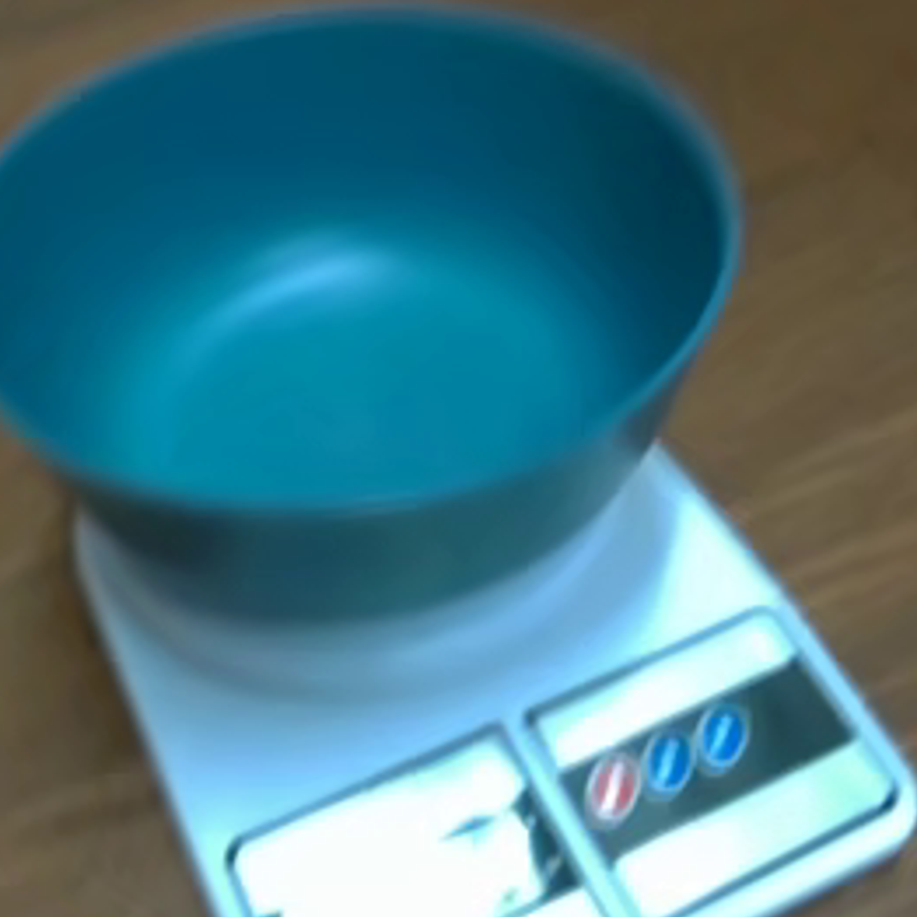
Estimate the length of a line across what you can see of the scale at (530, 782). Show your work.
True size: about 15.3 cm
Edges: (186, 839), (777, 586)
Apparent size = sqrt((777 - 186)^2 + (839 - 586)^2) = 643 px
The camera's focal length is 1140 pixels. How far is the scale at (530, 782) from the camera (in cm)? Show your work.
Depth = focal length * true size / apparent size = 1140 * 15.3 / 643 = 27.1 cm
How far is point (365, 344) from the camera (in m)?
0.31
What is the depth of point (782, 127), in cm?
43.2
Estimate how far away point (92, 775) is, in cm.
28.5
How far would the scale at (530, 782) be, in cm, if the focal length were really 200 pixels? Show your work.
Depth = focal length * true size / apparent size = 200 * 15.3 / 643 = 4.8 cm
